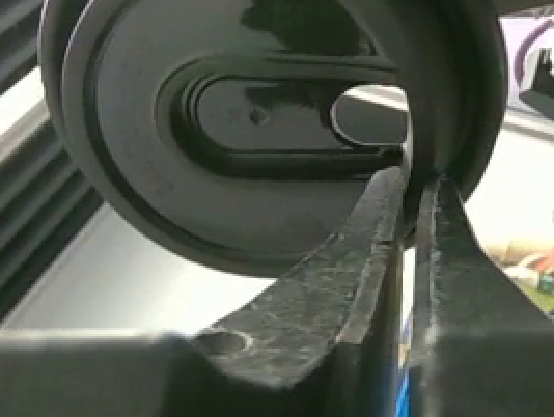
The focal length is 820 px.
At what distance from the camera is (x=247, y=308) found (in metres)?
0.09

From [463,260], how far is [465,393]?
0.222 feet

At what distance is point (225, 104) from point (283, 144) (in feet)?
0.05

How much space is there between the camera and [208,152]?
16.7 centimetres

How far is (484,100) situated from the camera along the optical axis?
0.15 metres

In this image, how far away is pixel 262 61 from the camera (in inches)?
5.90

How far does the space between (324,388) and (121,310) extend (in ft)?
11.37

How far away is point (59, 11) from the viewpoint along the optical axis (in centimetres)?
15.9

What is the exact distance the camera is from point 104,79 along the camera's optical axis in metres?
0.16

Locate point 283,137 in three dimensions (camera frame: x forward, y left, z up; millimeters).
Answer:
(165, -1, 14)

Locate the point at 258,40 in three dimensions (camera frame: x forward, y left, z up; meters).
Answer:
(0.147, 0.003, 0.030)

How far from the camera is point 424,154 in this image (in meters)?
0.14

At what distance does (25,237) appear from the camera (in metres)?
3.39

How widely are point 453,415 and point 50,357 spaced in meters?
0.02

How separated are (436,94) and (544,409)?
0.366 feet

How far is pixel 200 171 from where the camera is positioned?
0.546ft

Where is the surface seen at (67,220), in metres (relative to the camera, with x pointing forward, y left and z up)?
(3.531, 0.821, -0.036)

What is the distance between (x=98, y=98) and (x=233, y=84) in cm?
2.6
